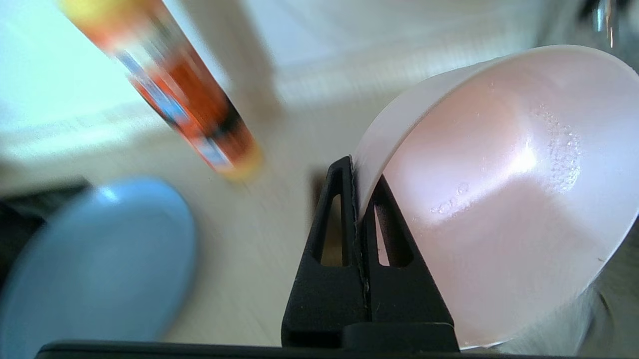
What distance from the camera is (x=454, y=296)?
0.555 feet

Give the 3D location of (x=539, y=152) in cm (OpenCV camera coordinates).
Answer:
(11.1, -1.6, 16.4)

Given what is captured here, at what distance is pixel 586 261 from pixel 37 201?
580 mm

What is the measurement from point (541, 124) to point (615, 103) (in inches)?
1.10

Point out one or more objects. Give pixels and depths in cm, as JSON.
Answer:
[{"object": "small pale pink bowl", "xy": [503, 199], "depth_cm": 17.6}, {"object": "grey-blue plate", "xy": [95, 264], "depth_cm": 33.7}, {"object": "orange bottle", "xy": [185, 94], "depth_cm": 26.4}]

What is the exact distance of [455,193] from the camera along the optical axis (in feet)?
0.588

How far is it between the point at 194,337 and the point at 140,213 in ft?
0.592

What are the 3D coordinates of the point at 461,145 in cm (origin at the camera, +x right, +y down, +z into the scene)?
(7.2, -2.0, 16.8)

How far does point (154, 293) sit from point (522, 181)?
306 mm

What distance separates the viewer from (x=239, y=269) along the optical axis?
0.282 m

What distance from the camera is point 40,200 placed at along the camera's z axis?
42.8cm

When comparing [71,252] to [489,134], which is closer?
[489,134]

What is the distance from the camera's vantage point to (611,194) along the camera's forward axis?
15.3 centimetres

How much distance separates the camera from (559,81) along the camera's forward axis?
134 millimetres

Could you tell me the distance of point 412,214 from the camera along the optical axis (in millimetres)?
178

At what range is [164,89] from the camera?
0.829ft

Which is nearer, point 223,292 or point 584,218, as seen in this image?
point 584,218
